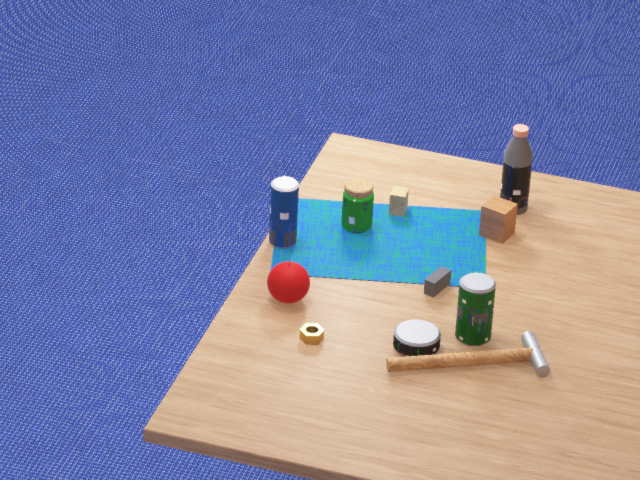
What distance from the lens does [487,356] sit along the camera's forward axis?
4806 millimetres

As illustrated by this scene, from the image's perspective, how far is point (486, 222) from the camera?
516.7 cm

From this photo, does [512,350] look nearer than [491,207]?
Yes

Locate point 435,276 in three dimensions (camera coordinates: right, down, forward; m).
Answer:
(0.216, 0.068, 5.002)

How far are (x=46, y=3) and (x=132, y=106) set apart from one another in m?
0.628

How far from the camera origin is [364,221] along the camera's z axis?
16.933 ft

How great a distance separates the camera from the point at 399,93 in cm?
711.0

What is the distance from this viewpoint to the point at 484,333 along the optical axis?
4857 millimetres

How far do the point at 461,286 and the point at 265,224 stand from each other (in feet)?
5.741

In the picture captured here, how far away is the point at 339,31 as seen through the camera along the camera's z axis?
24.259ft

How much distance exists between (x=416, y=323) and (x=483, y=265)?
0.961ft

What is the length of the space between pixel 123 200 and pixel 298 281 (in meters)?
1.734

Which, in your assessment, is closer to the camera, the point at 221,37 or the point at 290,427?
the point at 290,427

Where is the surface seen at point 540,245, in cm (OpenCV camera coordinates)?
(42.7, 1.1, 517.3)

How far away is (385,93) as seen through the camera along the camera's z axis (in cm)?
710.6

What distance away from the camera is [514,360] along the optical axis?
4.818m

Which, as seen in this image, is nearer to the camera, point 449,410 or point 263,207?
point 449,410
